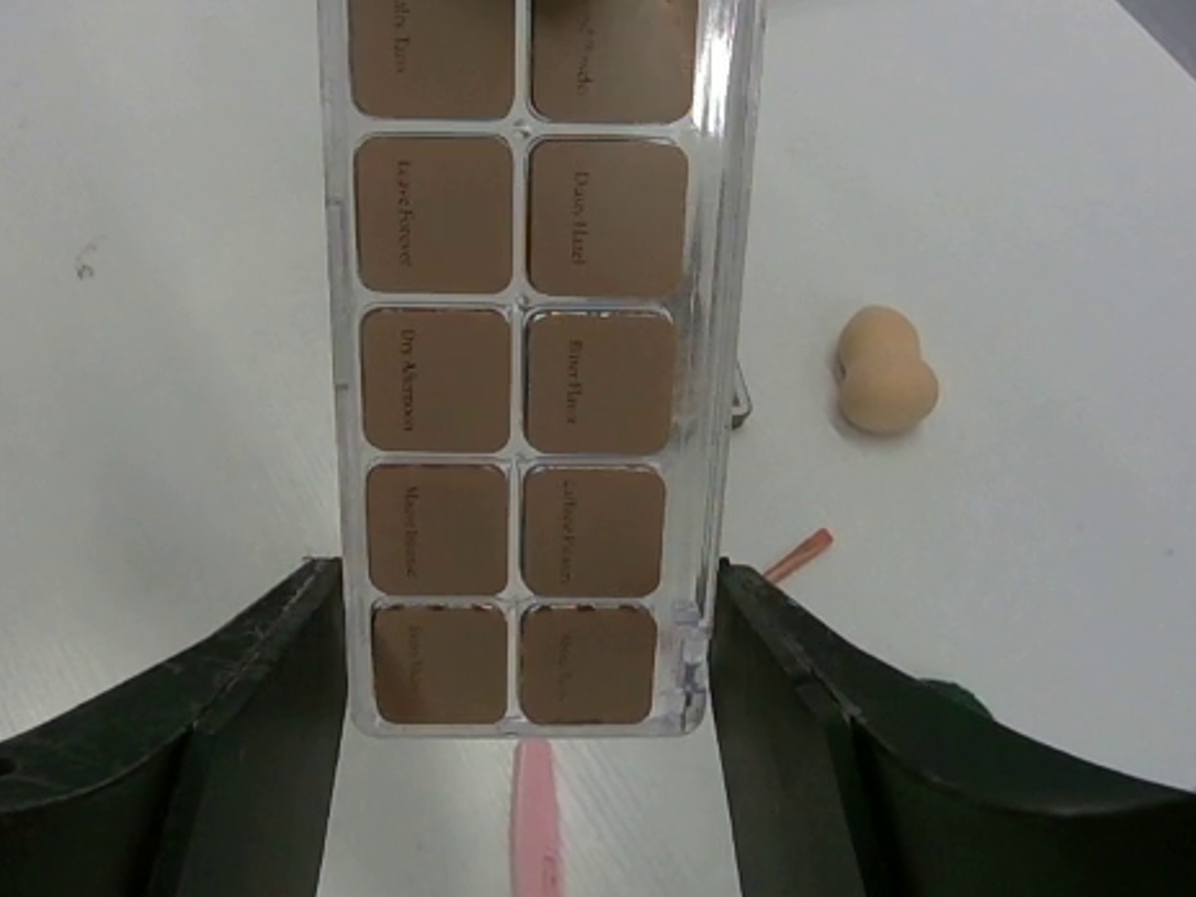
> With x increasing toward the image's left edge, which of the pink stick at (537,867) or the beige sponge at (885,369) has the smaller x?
the beige sponge
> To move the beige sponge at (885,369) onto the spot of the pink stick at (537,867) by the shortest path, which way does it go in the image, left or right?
left
